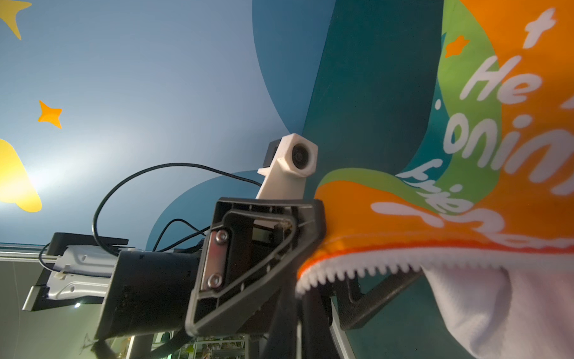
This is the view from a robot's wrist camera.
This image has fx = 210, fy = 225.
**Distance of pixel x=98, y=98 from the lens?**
53.8cm

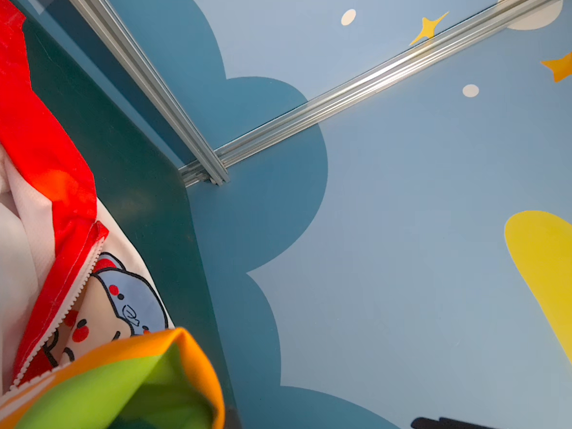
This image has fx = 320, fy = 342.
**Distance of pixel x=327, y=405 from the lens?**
56.8cm

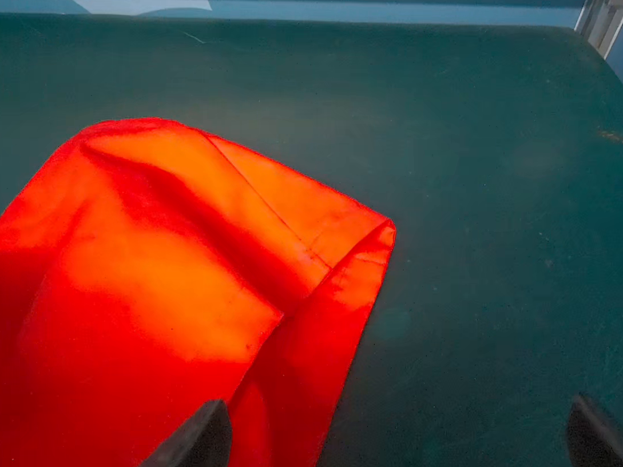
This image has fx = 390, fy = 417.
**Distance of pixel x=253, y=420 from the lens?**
16.9cm

